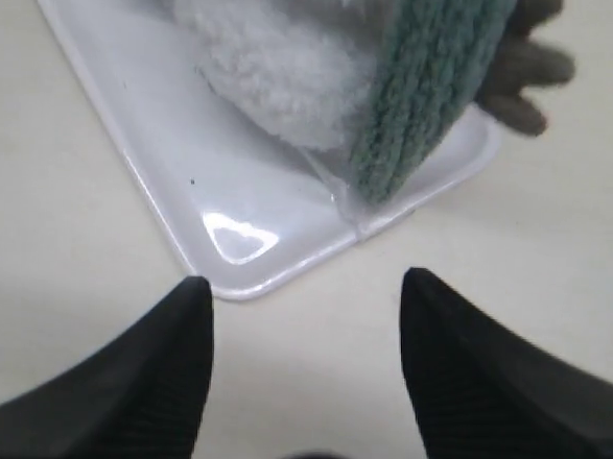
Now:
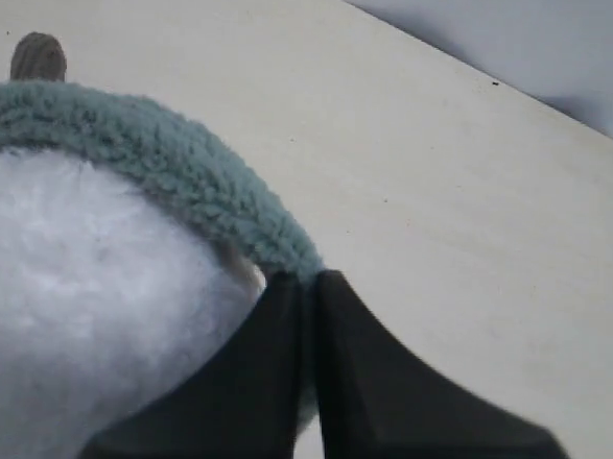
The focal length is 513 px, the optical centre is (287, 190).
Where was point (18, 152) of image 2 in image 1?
out of view
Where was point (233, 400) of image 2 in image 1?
on the gripper
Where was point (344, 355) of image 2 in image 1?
on the gripper
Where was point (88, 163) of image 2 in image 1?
out of view
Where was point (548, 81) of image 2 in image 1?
out of view
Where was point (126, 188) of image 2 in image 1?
out of view
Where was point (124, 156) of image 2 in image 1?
out of view
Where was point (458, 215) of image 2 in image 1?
out of view
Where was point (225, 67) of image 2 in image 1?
out of view
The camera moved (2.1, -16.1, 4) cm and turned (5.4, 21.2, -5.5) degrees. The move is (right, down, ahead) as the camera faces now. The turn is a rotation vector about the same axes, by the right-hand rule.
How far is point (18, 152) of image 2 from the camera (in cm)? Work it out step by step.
In image 1: out of view, so can't triangulate
Estimated depth ≈ 12.3 cm
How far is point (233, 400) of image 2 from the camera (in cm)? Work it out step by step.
In image 1: it moves with the camera, so can't triangulate
Estimated depth ≈ 6.5 cm
